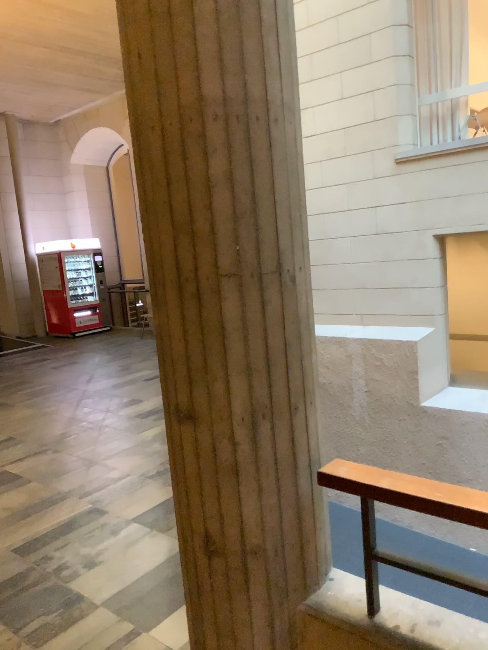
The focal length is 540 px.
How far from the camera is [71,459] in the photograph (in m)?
4.32

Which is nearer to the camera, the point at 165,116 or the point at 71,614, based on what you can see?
the point at 165,116

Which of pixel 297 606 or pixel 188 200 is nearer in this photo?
pixel 188 200

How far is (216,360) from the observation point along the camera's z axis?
5.20ft

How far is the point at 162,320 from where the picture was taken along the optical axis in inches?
65.9

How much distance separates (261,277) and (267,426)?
0.45m

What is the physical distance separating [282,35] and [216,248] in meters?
0.66

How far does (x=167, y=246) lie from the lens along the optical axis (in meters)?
1.59

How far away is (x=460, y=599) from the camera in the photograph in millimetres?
1639

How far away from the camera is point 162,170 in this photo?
5.10 feet

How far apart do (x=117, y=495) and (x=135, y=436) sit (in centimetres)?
112

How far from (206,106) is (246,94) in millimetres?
119

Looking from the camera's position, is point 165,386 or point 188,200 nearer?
point 188,200

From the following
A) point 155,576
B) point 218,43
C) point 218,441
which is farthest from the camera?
point 155,576

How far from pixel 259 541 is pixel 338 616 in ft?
1.08

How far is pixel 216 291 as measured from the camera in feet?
5.10

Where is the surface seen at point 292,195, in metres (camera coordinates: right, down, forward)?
(0.15, -0.36, 1.58)

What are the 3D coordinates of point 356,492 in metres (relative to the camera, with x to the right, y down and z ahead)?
(0.33, 0.51, 1.58)

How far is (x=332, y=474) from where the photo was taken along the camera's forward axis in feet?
5.33

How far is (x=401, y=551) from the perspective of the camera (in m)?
1.66

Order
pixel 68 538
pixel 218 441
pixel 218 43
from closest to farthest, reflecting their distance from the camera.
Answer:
pixel 218 43
pixel 218 441
pixel 68 538

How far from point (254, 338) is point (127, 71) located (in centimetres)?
88

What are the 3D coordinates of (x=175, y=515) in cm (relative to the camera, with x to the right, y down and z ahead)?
(-23, 67, 181)
